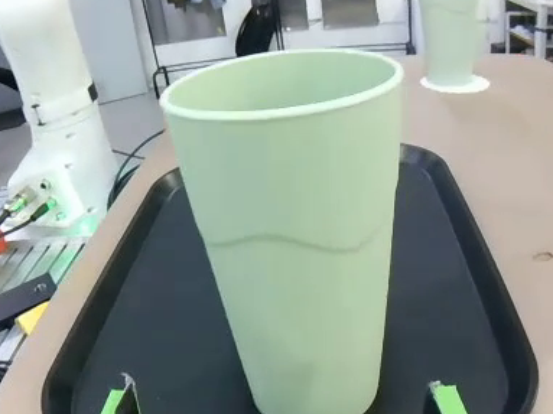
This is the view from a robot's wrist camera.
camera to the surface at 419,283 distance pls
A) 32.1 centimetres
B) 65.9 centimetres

A

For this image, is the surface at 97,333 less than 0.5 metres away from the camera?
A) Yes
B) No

A

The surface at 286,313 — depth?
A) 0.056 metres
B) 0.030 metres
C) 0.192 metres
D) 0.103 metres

C

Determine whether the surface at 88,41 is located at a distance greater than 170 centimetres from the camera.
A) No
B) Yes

B

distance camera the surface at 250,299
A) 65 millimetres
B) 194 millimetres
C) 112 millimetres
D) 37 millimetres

B

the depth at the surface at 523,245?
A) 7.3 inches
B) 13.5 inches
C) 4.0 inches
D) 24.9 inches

B

